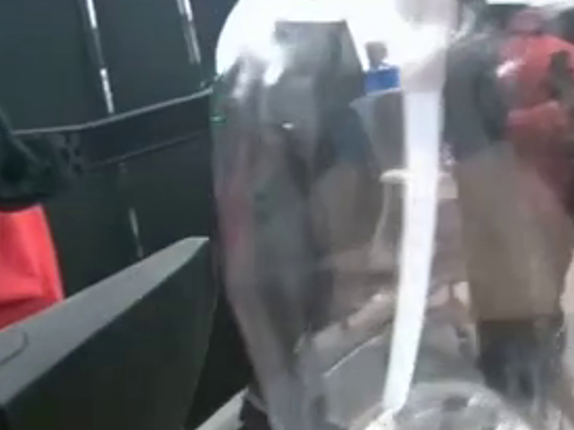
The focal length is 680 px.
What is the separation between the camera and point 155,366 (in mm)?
94

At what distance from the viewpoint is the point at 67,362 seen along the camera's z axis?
7.4 centimetres

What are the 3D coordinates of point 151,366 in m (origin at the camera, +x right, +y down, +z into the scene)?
(-0.017, 0.020, 0.093)

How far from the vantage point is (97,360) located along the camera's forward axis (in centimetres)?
7.9

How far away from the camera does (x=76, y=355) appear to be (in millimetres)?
75

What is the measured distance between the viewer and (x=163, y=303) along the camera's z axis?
0.095 metres

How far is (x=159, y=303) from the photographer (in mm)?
94

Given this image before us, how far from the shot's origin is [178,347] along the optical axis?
101 millimetres

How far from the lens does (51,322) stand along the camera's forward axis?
3.15 inches

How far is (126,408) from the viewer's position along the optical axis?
0.286 feet
